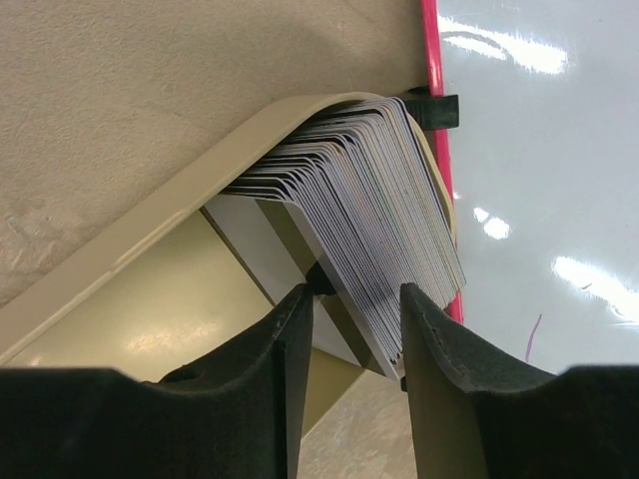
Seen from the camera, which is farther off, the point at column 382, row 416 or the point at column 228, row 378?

the point at column 382, row 416

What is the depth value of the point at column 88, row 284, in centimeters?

11.8 cm

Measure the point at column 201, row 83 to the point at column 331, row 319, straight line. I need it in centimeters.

9.5 cm

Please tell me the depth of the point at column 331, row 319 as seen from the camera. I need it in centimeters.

15.6 cm

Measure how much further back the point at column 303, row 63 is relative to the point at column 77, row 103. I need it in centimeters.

3.3 cm

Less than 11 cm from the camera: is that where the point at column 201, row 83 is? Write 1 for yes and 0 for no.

0

